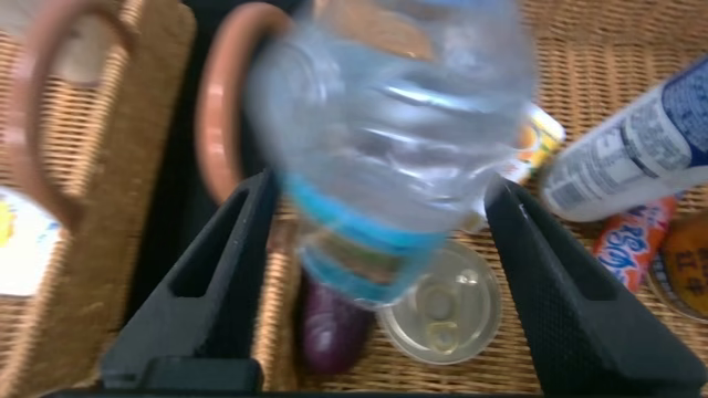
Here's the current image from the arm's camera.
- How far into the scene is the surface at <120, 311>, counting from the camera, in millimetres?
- 227 millimetres
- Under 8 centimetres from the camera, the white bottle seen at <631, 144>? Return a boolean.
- false
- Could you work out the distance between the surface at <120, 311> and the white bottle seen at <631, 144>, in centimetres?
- 30.2 centimetres
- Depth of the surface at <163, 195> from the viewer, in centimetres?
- 25.7 centimetres
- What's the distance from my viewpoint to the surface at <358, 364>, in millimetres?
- 219 millimetres
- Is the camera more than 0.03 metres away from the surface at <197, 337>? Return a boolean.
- true
